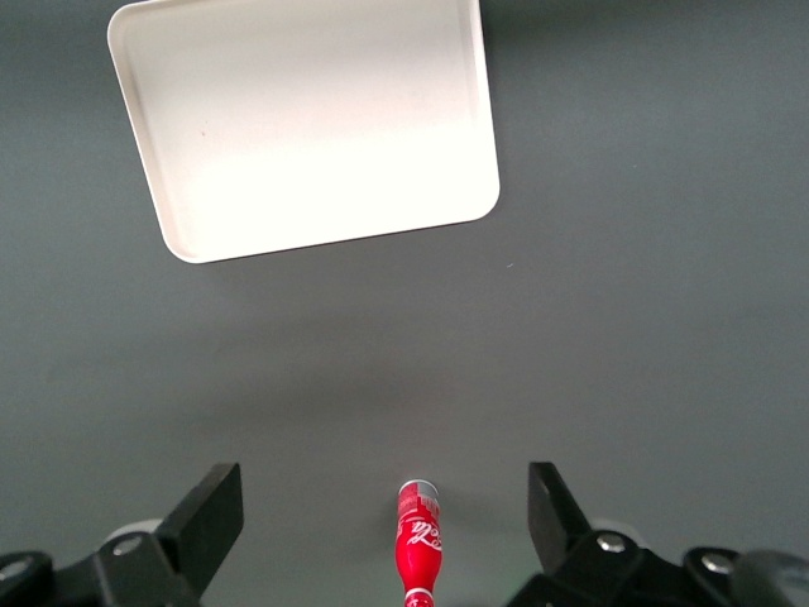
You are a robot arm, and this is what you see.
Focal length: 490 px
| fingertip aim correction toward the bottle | right by 1.6 cm, then down by 25.1 cm |
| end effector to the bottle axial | 35.6 cm |
